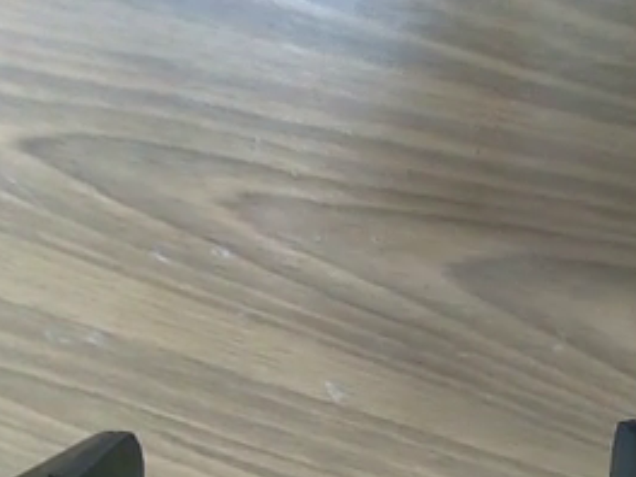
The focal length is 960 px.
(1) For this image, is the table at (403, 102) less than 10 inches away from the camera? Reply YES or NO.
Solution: YES
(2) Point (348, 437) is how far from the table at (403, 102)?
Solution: I get 3.3 inches.
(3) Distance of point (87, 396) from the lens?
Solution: It's roughly 9.3 inches from the lens.
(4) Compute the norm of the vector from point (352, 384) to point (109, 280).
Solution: The distance is about 2.3 inches.
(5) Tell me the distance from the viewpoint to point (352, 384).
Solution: It's roughly 7.8 inches from the lens.
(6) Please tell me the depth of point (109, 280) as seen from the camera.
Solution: Estimated at 8.2 inches.
